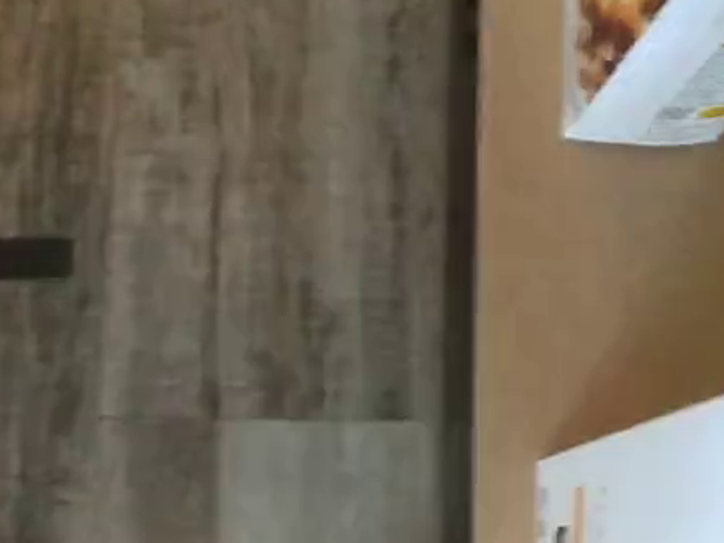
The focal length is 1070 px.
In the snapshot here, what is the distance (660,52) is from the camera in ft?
1.137

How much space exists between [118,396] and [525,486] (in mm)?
180

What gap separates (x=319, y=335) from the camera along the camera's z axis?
47.3cm

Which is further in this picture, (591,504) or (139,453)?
(139,453)

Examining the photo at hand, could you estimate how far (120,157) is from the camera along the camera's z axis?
1.597 ft

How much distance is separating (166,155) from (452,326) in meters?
0.151

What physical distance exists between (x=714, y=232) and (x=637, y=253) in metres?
0.031

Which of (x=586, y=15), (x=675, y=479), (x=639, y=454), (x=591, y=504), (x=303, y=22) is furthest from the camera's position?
(x=303, y=22)

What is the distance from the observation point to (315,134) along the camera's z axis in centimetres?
49.7

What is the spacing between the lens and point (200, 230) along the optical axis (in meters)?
0.481

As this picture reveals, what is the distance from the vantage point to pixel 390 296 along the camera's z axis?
48.0 centimetres

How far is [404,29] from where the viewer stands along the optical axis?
51.3 cm

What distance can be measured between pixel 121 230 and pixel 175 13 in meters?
0.108

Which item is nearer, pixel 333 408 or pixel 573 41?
pixel 573 41

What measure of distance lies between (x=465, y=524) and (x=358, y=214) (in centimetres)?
14.5

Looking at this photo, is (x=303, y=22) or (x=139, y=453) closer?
(x=139, y=453)

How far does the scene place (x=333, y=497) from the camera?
0.456m

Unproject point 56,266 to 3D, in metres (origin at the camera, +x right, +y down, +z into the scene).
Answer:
(-0.136, -0.002, 0.472)

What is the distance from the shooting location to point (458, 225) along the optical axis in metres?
0.490

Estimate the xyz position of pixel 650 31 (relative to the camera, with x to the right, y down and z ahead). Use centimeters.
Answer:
(8.7, -7.2, 33.7)

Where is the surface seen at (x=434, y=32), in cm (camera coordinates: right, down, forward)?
(3.4, -11.1, 51.4)

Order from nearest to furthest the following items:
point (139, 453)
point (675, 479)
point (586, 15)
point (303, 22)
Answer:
1. point (675, 479)
2. point (586, 15)
3. point (139, 453)
4. point (303, 22)

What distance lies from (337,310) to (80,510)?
0.140 meters
